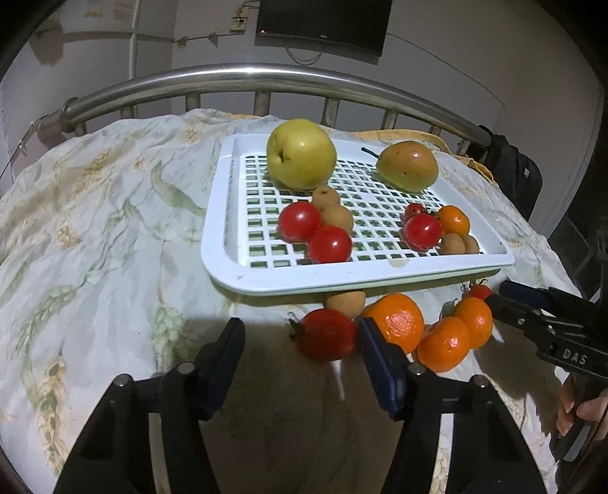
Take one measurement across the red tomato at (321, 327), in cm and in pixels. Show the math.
Real size: about 2.8 cm
Edge pixels: (320, 308), (325, 361)
Size in pixels = sqrt((325 - 320)^2 + (361 - 308)^2) = 53 px
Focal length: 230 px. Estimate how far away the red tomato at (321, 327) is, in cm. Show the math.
Distance from the camera = focal length * real size / size in pixels = 230 * 2.8 / 53 = 12.2 cm
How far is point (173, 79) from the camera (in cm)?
27.6
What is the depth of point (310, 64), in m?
1.027
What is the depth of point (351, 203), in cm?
23.3
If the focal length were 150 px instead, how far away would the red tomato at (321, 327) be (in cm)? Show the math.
Distance from the camera = focal length * real size / size in pixels = 150 * 2.8 / 53 = 7.9 cm
